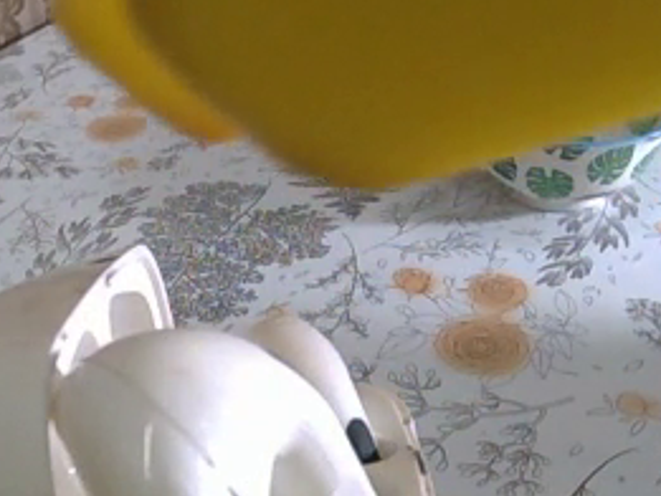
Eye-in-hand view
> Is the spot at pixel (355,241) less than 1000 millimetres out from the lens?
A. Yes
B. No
A. Yes
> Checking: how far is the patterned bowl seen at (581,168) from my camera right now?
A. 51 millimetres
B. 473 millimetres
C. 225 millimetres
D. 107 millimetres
B. 473 millimetres
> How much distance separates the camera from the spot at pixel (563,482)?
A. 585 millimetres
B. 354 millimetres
B. 354 millimetres
